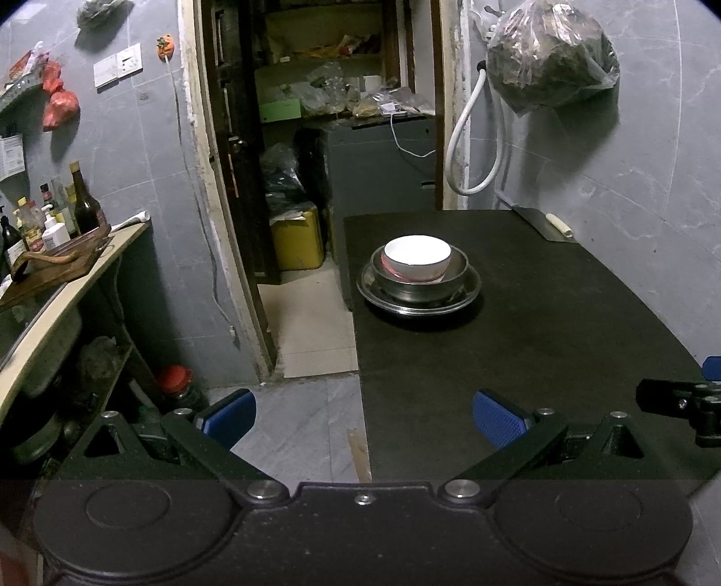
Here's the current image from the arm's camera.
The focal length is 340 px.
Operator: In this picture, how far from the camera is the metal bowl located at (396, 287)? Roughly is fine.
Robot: That's 40 cm.
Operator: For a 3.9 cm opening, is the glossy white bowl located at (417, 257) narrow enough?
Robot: no
